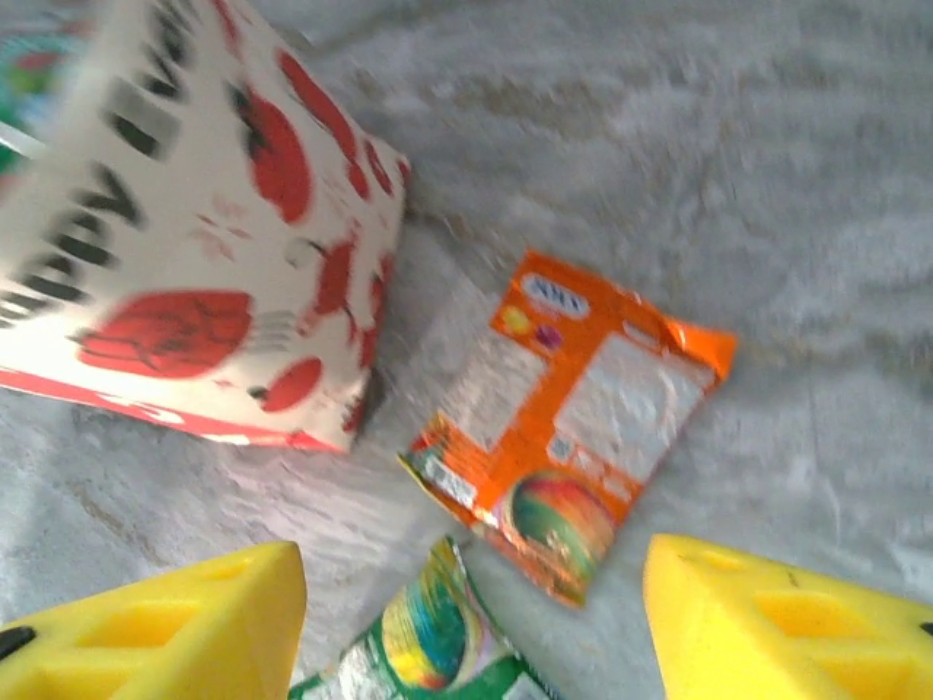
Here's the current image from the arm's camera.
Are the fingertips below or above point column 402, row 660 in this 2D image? above
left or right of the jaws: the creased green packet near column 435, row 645 left
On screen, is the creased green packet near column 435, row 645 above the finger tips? no
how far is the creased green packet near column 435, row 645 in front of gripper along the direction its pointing 13.4 centimetres
